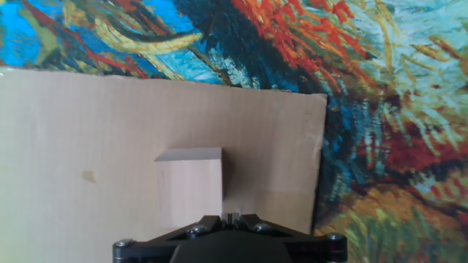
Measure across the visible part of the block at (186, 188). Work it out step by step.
Real size ~ 5.7 cm
Edges: (156, 189), (221, 187)
Apparent size = sqrt((221 - 156)**2 + (189 - 187)**2) = 65 px
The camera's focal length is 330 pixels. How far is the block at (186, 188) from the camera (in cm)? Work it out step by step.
Distance from the camera = focal length * real size / apparent size = 330 * 5.7 / 65 = 28.9 cm
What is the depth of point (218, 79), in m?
0.341
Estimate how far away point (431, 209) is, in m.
0.371
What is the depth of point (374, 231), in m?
0.373
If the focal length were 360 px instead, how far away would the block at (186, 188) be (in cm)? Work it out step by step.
Distance from the camera = focal length * real size / apparent size = 360 * 5.7 / 65 = 31.6 cm
